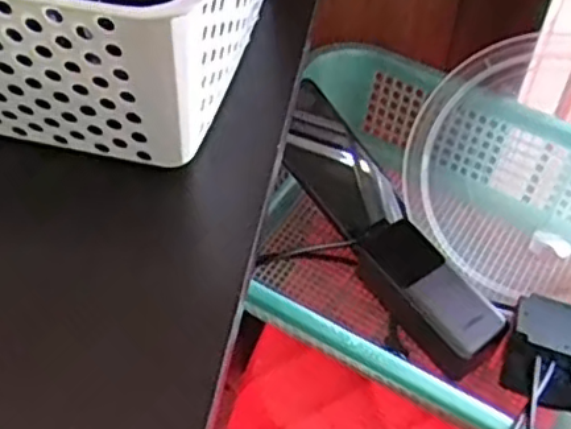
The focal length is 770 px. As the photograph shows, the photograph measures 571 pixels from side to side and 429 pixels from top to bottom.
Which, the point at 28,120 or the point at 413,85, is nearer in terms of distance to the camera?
the point at 28,120

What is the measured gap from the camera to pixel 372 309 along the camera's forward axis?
2.199 ft

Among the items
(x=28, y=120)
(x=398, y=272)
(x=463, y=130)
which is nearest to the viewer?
(x=28, y=120)

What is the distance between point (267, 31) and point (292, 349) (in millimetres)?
281

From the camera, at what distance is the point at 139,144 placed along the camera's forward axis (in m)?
0.383

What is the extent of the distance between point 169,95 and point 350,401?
360mm

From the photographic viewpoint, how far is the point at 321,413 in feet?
2.050

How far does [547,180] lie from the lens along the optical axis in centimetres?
71.6

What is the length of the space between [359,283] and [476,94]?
20.5cm

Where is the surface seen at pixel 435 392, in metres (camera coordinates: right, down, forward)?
(0.102, 0.120, 0.523)

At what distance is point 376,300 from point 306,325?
0.426 ft

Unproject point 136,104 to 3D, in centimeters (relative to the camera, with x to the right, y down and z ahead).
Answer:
(-6.9, -5.0, 35.5)

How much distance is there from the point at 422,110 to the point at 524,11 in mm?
130

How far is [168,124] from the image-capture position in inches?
14.46

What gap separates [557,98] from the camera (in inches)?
27.72

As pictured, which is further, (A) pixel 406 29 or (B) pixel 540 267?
(A) pixel 406 29

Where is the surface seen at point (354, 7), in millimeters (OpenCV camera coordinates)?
(68, -206, 764)

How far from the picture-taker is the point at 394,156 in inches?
30.58

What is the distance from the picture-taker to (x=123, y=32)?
0.315 metres

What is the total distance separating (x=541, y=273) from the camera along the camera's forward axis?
68.3 centimetres

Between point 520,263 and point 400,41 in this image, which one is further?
point 400,41

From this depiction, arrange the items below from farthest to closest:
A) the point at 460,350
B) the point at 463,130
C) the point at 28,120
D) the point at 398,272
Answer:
the point at 463,130 > the point at 398,272 > the point at 460,350 > the point at 28,120

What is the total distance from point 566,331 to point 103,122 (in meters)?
0.396
